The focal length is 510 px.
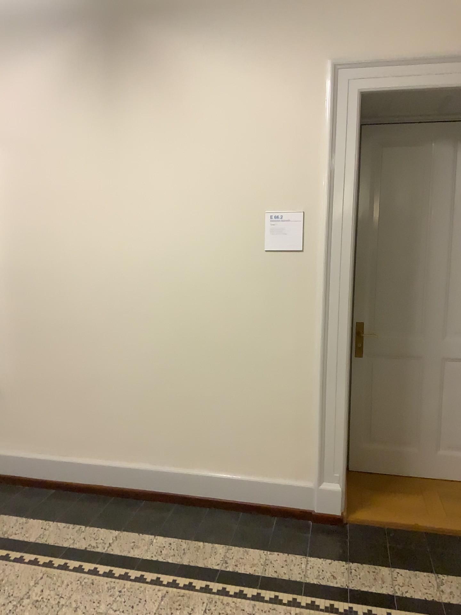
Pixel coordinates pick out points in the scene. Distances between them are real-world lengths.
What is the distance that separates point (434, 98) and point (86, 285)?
7.36 feet

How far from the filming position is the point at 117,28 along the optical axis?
2.92 meters

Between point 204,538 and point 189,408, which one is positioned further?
point 189,408

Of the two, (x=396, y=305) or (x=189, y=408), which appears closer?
(x=189, y=408)

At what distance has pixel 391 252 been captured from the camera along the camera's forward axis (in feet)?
10.8

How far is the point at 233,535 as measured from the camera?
272 centimetres

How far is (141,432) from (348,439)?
124cm

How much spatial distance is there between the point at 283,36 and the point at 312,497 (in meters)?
2.53

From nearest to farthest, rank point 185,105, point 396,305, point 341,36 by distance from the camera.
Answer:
point 341,36 → point 185,105 → point 396,305

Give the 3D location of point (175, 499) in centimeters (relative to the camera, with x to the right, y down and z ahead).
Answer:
(-33, 120, 309)

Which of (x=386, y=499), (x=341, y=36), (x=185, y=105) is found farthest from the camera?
(x=386, y=499)

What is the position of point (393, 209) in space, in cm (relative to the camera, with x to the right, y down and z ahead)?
(105, -58, 327)

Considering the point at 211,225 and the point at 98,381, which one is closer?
the point at 211,225

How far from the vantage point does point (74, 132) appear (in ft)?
9.98

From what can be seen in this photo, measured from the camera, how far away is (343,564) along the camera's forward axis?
8.14ft

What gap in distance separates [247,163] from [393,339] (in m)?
1.50

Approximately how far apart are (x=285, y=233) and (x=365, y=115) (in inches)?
36.0

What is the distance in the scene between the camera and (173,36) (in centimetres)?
285

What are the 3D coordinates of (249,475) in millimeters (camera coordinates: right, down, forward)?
(119, 1028, 3012)

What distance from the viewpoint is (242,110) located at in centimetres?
280

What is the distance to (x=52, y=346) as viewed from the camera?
10.6 feet

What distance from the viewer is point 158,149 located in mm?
2939

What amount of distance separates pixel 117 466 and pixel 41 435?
0.56 metres
